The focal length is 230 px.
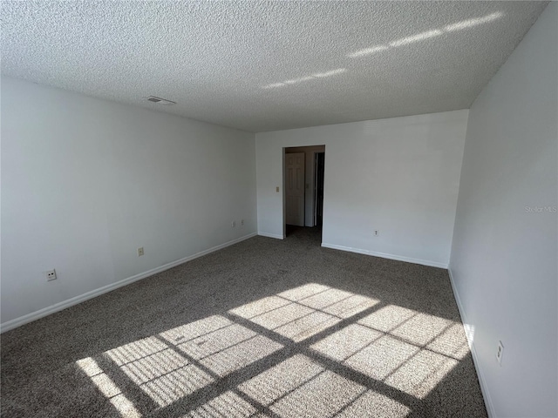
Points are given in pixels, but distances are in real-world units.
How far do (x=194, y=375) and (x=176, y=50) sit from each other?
2.27m

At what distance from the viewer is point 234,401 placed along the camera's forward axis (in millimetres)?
1495

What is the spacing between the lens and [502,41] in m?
1.44

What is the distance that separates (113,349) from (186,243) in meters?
1.91

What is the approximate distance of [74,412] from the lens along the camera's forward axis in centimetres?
142

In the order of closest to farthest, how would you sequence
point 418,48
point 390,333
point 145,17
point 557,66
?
point 557,66 → point 145,17 → point 418,48 → point 390,333

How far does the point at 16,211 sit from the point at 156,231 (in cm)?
138

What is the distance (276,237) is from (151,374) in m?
3.52

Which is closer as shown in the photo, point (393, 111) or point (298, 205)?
point (393, 111)

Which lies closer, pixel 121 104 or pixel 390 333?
pixel 390 333

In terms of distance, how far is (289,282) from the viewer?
3.09 m

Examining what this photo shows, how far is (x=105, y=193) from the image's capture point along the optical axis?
8.89ft

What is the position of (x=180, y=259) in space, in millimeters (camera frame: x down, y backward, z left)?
(799, -3658, 1550)

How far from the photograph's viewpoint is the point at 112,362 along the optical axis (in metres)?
1.79

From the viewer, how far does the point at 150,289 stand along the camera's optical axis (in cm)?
289

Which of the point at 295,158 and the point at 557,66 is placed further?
the point at 295,158

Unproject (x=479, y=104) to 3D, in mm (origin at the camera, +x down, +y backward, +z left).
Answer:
(-1097, -2439, -2099)

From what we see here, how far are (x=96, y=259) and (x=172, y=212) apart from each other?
1.07 meters

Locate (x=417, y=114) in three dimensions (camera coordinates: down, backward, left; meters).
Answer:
(-1.35, -3.33, -1.97)

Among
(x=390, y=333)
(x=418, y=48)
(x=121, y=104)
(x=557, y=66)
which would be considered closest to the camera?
(x=557, y=66)

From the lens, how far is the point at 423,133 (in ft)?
11.1

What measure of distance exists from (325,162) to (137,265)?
332cm

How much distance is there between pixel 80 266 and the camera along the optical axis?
2574 millimetres
